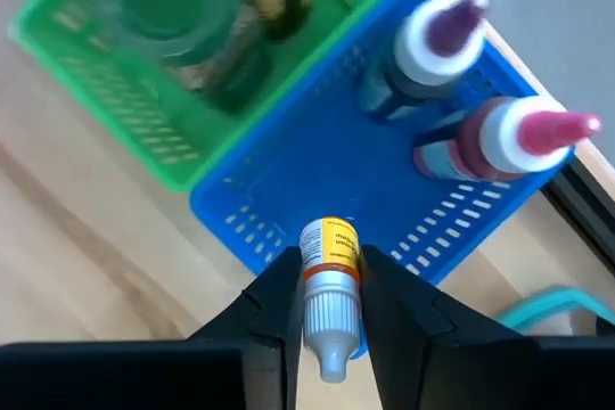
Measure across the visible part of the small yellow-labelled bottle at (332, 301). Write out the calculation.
Actual span ≈ 4.3 cm
Edge pixels: (329, 216), (335, 383)
Apparent span = √((335 - 329)² + (383 - 216)²) = 167 px
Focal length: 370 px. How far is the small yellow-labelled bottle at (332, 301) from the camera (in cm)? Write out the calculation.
Distance from the camera = focal length · actual span / apparent span = 370 · 4.3 / 167 = 9.5 cm
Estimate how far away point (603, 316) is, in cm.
22.7
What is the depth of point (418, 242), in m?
0.210
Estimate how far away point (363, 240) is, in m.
0.231
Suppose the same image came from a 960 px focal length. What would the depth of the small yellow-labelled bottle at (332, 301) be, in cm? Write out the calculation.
Distance from the camera = focal length · actual span / apparent span = 960 · 4.3 / 167 = 24.7 cm
